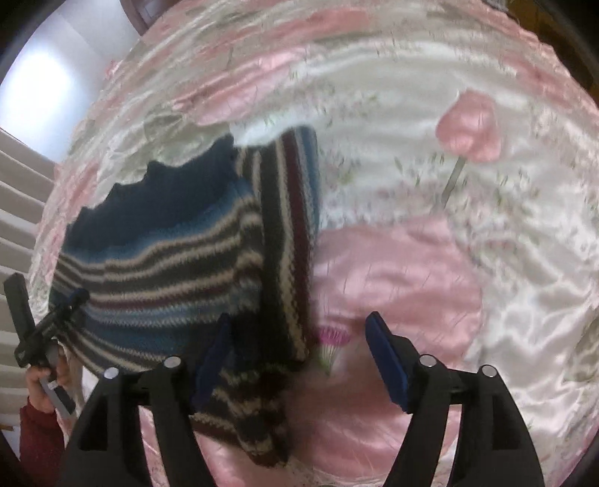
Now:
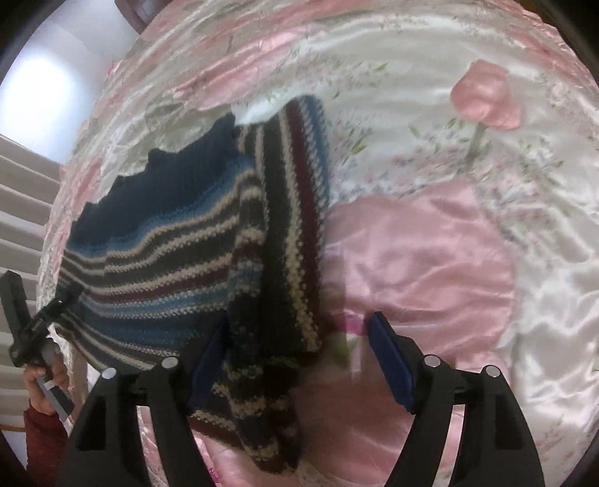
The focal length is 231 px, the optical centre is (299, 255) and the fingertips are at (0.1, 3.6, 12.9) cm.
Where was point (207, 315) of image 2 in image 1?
[207, 325]
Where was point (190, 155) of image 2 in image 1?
[190, 172]
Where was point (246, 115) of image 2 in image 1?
[244, 136]
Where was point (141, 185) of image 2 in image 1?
[140, 196]
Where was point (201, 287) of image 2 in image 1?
[201, 300]
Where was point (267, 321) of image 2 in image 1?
[262, 333]
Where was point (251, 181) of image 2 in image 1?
[251, 208]
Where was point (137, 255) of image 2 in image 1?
[137, 266]
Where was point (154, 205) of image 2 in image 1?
[154, 218]
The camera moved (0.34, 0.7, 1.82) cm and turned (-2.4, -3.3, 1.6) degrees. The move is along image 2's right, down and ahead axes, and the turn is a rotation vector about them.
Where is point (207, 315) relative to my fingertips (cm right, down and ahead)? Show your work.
Same point in image 1: (207, 325)
Lens distortion: too large to triangulate
Estimated depth ≈ 14.1 cm
Right of the camera ≈ -6.0 cm
Down from the camera ≈ 4.0 cm
Offset = (right, down, depth) - fingertips = (-6.0, 4.0, 14.1) - (0.1, 3.6, 12.9) = (-6.1, 0.4, 1.2) cm
Between the fingers? no
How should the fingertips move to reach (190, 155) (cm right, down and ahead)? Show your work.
Same point in image 1: (190, 172)
Lens distortion: too large to triangulate
Estimated depth ≈ 19.3 cm
Right of the camera ≈ -10.6 cm
Down from the camera ≈ -9.8 cm
Offset = (right, down, depth) - fingertips = (-10.6, -9.8, 19.3) - (0.1, 3.6, 12.9) = (-10.7, -13.4, 6.4) cm
Between the fingers? no
